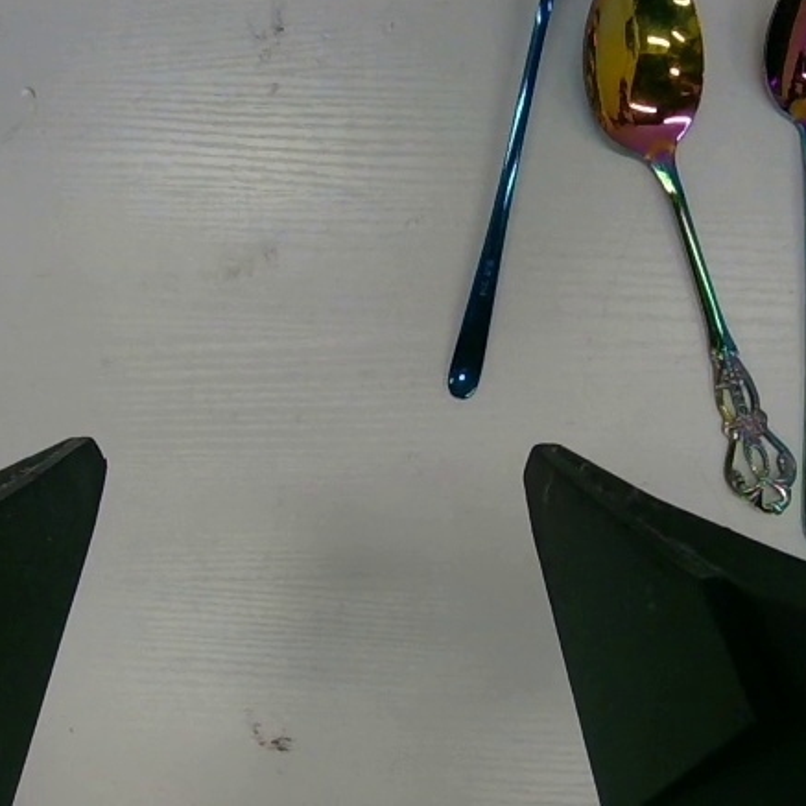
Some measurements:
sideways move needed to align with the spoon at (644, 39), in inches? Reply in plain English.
It comes to 4.1 inches to the right.
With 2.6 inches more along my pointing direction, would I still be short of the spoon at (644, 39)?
yes
